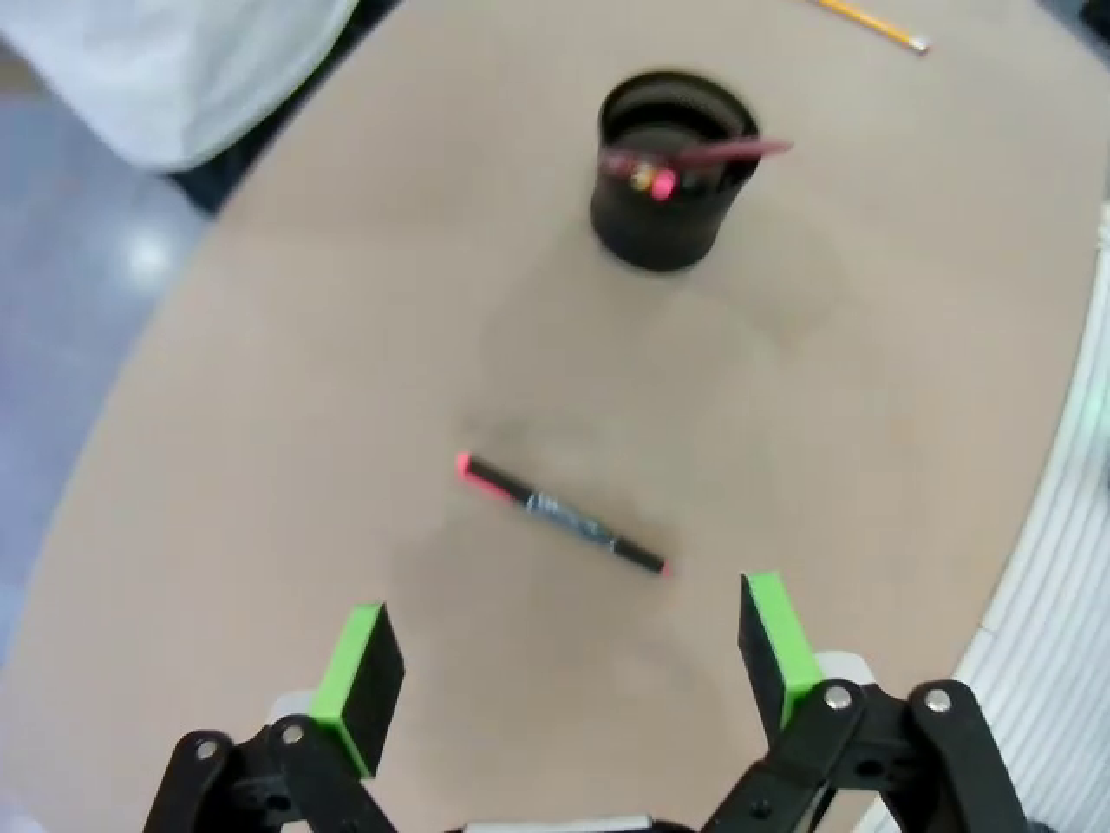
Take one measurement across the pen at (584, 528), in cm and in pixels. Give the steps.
Actual size ~ 14.0 cm
Endpoints: (457, 461), (668, 573)
Size in pixels = sqrt((668 - 457)**2 + (573 - 461)**2) = 239 px
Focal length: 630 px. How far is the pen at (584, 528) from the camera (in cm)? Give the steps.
Depth = focal length * actual size / size in pixels = 630 * 14.0 / 239 = 36.9 cm
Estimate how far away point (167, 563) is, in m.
0.360
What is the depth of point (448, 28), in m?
0.406
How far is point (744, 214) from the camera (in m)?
0.385
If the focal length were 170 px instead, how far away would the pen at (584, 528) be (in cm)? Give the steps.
Depth = focal length * actual size / size in pixels = 170 * 14.0 / 239 = 10.0 cm
